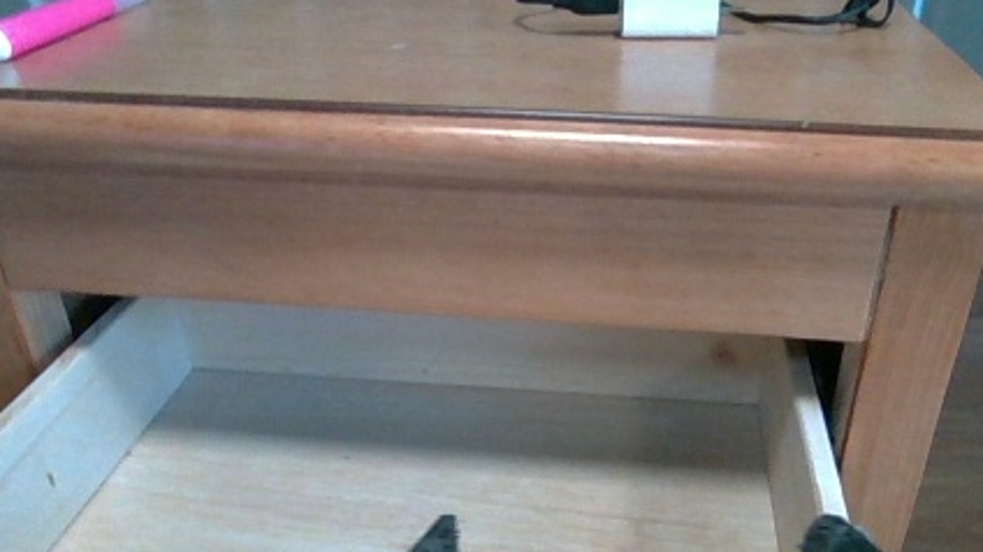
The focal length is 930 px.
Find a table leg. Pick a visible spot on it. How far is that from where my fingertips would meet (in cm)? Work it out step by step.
Where the fingertips would meet: pixel (618, 538), depth ≈ 10.0 cm
Table leg: pixel (940, 244), depth ≈ 36.0 cm
Forward = object depth − fingertip depth = 36.0 − 10.0 = 26.0 cm
Right of the fingertips ≈ 14.6 cm
Down from the fingertips ≈ -5.6 cm
Distance = √(forward² + right² + down²) = √(26.0² + 14.6² + (-5.6)²) = 30.3 cm
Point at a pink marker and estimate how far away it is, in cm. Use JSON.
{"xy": [5, 40], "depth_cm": 40.3}
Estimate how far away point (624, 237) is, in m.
0.369
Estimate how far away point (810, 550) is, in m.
0.099
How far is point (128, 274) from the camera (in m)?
0.405
